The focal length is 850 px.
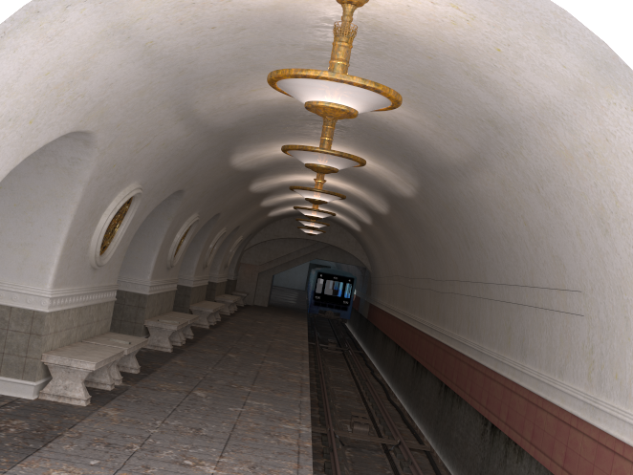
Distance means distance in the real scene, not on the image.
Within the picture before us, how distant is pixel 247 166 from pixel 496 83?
30.1ft

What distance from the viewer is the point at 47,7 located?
529cm

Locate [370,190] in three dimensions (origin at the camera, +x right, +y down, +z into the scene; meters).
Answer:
(1.16, -1.00, 18.25)

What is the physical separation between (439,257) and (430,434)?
3.46m

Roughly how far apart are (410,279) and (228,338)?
16.5 ft

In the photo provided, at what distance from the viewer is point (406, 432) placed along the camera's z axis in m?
17.2

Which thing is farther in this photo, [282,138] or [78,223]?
[282,138]

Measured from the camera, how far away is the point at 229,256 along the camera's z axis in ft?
93.5

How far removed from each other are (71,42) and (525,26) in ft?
10.2

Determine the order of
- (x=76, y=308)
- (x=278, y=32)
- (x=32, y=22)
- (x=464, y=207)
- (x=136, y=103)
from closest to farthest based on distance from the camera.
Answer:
(x=32, y=22) < (x=278, y=32) < (x=136, y=103) < (x=76, y=308) < (x=464, y=207)

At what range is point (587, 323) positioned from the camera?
8.12 metres

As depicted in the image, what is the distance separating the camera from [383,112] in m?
10.3

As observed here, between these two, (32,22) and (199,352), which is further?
(199,352)

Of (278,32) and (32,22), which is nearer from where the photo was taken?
(32,22)

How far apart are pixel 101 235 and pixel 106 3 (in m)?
5.19

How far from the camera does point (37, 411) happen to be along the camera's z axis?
8757 millimetres

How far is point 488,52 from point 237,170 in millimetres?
9629

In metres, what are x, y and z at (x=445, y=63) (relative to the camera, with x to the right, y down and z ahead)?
(1.11, -1.50, 7.37)

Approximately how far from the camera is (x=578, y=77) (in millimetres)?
5820

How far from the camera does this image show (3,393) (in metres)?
9.29

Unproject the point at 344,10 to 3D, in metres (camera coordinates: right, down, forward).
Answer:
(0.21, -1.67, 6.28)

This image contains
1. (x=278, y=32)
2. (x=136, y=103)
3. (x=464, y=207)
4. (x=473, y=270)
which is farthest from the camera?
(x=473, y=270)

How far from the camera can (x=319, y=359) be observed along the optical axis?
85.9 feet
